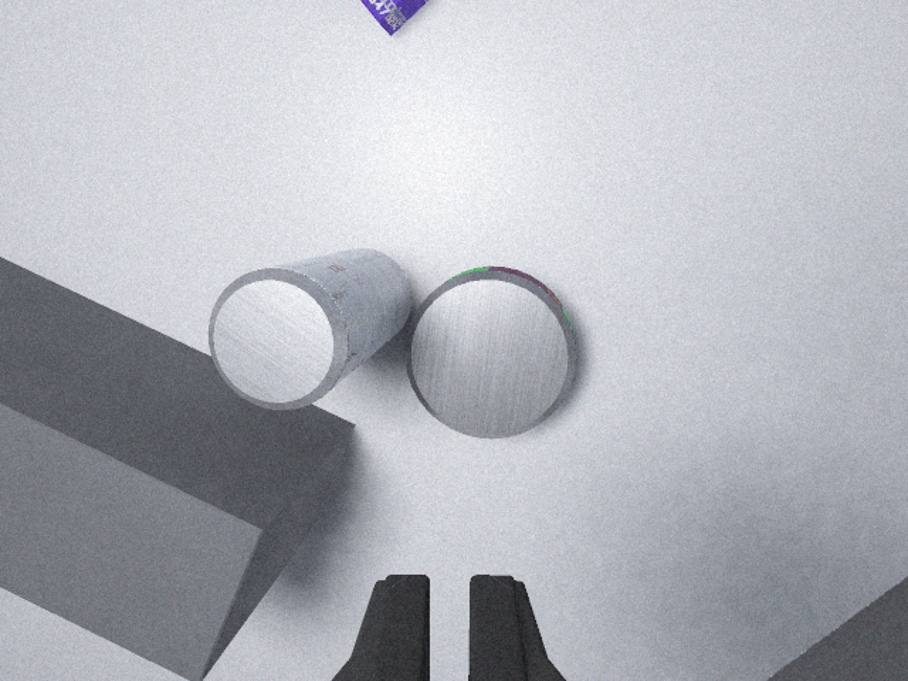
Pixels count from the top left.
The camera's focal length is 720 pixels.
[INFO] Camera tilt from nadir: 13 degrees
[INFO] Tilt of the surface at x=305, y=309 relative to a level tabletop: 0 degrees
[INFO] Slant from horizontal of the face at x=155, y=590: 0 degrees
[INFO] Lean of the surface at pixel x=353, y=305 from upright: 0 degrees
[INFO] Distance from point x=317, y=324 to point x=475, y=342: 112 mm
